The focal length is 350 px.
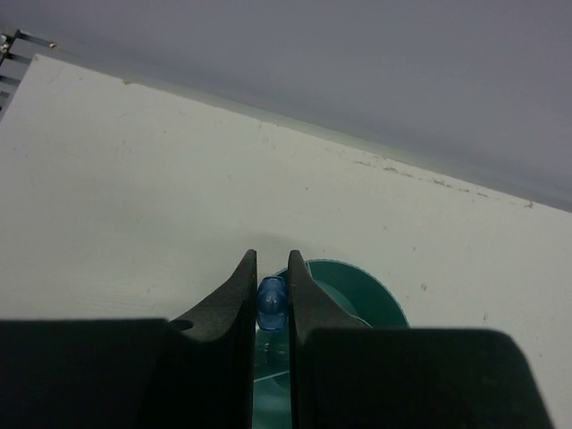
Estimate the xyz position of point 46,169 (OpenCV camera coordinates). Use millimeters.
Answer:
(-233, -46, 328)

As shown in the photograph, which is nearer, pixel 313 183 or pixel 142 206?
pixel 142 206

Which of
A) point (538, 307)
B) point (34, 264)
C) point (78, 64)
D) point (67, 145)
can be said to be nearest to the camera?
point (34, 264)

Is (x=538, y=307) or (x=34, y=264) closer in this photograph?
(x=34, y=264)

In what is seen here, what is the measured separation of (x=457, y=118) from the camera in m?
0.417

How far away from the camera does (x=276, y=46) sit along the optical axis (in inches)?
13.92

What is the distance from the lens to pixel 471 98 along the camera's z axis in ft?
1.262

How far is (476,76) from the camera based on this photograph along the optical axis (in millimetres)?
355

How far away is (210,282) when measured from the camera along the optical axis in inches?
13.31

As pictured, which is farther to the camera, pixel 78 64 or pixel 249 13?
pixel 78 64

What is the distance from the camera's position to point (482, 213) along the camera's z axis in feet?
1.556

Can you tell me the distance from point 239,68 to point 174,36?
7.3 cm

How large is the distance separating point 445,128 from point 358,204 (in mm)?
150

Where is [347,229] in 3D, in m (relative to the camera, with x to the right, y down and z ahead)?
(0.064, 0.014, 0.403)

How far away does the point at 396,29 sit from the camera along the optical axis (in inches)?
12.50

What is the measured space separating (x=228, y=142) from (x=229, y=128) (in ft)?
0.063

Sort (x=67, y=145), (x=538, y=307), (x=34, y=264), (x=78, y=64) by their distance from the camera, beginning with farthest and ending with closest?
(x=538, y=307)
(x=78, y=64)
(x=67, y=145)
(x=34, y=264)

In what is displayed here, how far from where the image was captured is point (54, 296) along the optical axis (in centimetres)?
29.6

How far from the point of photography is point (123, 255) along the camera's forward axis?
32.3 centimetres

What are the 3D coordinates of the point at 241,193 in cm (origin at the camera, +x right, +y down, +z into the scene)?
(-5.4, -2.6, 37.9)

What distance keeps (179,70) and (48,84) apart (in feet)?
0.436

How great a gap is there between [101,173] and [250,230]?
0.158m

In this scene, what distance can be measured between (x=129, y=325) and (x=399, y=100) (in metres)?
0.416
